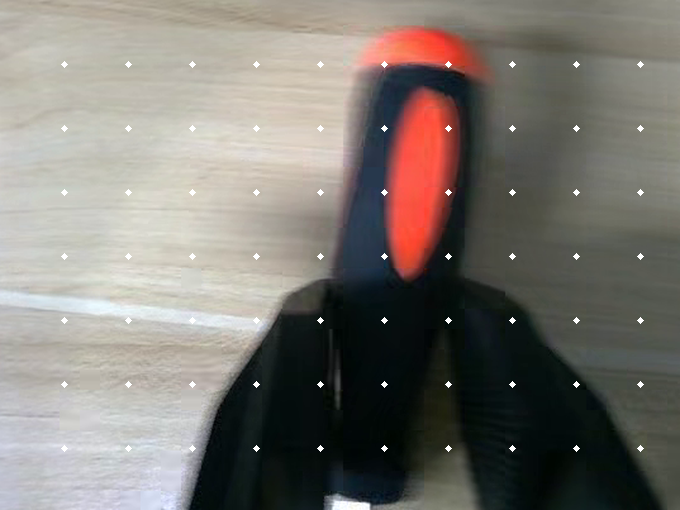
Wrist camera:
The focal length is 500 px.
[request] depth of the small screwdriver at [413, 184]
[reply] Approx. 3.4 in.
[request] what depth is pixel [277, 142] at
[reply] Approx. 4.6 in.
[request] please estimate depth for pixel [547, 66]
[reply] Approx. 4.5 in.
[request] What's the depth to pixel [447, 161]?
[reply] Approx. 3.4 in.
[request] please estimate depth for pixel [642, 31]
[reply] Approx. 4.6 in.
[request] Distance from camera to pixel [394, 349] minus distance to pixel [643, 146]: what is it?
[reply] Approx. -0.9 in.
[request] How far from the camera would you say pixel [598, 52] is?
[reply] Approx. 4.6 in.
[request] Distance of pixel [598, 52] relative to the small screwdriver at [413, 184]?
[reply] Approx. 2.6 in.
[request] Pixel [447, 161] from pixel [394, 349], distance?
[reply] Approx. 1.4 in.
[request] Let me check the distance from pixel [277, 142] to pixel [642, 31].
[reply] Approx. 3.6 in.
